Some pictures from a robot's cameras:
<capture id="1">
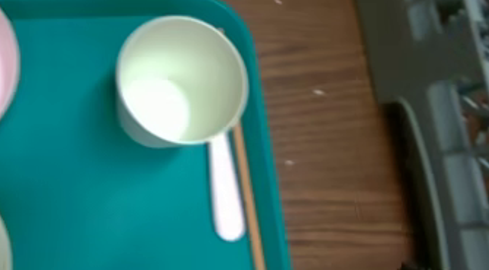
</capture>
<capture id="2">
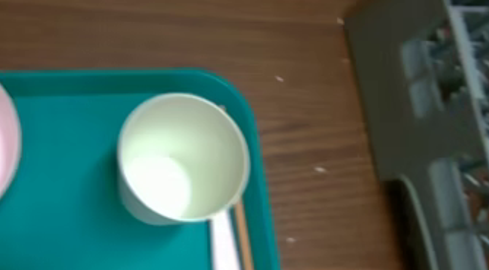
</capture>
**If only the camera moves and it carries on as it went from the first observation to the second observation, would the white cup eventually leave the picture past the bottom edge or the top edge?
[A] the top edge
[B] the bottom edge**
B

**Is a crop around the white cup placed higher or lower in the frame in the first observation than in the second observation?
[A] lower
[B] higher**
B

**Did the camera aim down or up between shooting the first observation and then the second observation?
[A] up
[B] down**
A

